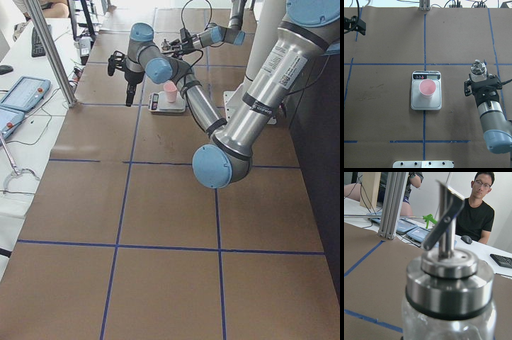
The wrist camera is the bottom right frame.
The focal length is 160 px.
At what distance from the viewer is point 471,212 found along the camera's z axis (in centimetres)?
161.5

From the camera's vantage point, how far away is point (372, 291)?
1.317ft

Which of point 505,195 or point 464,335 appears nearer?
point 464,335

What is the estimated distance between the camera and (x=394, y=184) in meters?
0.566

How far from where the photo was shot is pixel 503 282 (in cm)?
64.0

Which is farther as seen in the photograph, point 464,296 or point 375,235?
point 375,235

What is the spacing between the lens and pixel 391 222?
62.8 centimetres

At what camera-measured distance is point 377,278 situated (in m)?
0.444

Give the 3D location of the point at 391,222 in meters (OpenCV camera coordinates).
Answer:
(-0.141, -0.129, 0.630)

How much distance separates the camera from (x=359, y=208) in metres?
1.197

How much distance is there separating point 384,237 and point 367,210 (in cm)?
68.8

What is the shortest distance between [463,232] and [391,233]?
1.139 metres

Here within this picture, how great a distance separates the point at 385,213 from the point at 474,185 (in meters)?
1.209

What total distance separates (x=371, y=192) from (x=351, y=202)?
0.202m

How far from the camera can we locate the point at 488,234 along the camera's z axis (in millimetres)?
1617

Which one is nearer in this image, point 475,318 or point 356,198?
point 475,318

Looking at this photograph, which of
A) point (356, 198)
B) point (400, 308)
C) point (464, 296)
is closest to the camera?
point (464, 296)

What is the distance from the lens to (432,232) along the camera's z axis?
0.571ft

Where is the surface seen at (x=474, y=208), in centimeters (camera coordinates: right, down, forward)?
(46.0, -47.5, 161.4)

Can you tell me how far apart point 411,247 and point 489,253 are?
2.417 ft

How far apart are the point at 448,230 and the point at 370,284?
1.025 feet

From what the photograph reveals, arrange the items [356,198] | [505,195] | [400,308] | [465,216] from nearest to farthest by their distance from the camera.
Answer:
1. [400,308]
2. [356,198]
3. [465,216]
4. [505,195]

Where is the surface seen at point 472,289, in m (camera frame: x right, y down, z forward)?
(0.045, 0.034, 0.164)
